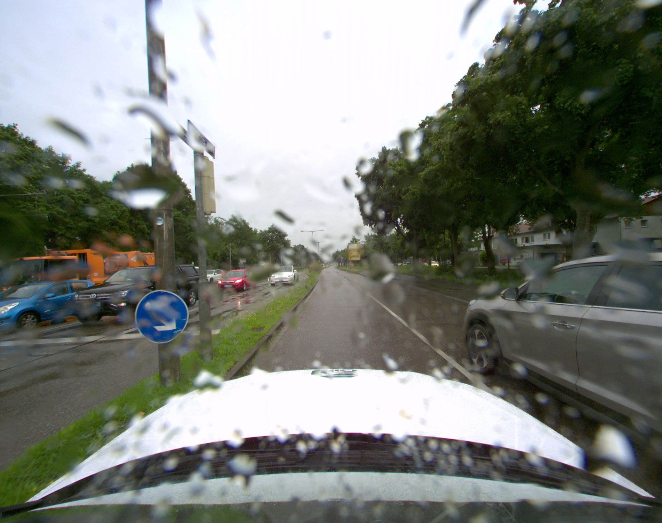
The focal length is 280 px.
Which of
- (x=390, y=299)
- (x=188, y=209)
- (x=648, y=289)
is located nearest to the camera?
(x=648, y=289)

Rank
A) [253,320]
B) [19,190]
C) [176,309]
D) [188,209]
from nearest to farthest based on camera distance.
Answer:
[176,309], [253,320], [19,190], [188,209]

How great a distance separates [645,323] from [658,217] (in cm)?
5460

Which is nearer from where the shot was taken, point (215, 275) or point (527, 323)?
point (527, 323)

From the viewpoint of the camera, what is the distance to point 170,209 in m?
49.9

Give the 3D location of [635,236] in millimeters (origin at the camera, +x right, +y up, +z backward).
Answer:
(40503, 3267, -37226)

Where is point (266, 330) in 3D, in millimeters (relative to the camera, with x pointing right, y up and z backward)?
(-1372, -1450, -5887)

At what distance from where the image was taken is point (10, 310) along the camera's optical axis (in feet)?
26.7

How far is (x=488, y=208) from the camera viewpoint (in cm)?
1533

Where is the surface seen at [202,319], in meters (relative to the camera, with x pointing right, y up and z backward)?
(-1.61, -0.71, -3.46)

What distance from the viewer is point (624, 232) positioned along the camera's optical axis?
37.3 metres

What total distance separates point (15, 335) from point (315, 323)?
862 cm

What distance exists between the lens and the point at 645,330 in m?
1.91

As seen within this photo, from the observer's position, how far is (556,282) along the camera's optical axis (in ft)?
9.18

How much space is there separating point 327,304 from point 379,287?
8324 mm

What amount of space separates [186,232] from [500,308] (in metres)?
55.4

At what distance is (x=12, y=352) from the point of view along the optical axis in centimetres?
796

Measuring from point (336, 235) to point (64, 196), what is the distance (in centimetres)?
5002

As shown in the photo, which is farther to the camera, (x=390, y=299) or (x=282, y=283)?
(x=282, y=283)

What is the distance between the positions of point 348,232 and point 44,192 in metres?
52.8

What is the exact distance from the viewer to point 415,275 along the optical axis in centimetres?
2896

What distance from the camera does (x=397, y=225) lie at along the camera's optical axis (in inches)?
1225
